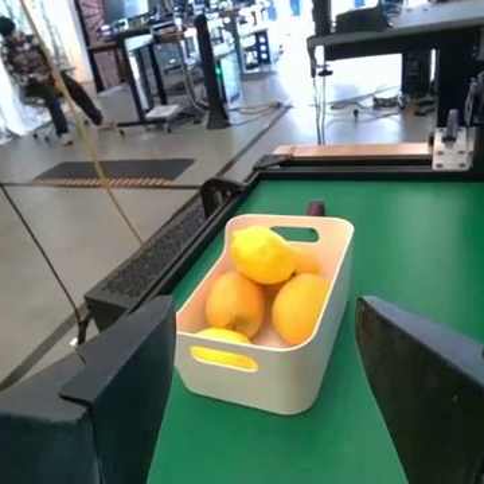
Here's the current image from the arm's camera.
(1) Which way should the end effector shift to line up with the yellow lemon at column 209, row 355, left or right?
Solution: Left
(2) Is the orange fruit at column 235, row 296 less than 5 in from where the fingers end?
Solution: No
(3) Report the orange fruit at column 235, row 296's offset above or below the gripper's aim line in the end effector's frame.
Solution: Down: 5.0 in
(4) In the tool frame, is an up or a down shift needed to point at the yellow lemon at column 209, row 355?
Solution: Down
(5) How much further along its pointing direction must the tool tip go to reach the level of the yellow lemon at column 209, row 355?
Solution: ~7.9 in
